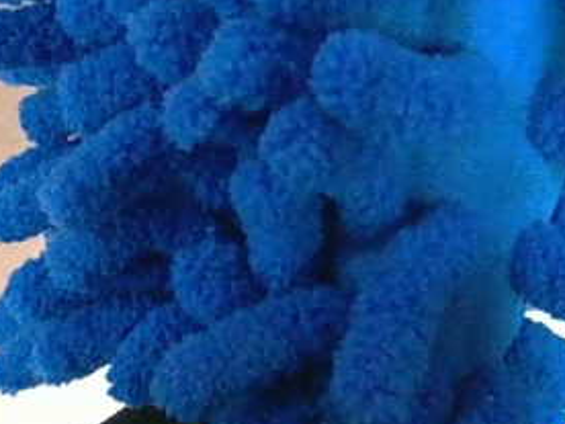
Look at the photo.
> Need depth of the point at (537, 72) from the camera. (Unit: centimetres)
7.9 cm.
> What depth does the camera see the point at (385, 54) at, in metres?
0.071 m from the camera.
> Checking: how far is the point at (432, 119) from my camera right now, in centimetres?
It's roughly 7.2 cm from the lens.
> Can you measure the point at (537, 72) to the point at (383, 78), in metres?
roughly 0.019 m
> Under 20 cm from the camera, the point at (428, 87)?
yes
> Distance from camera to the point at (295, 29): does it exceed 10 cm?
no
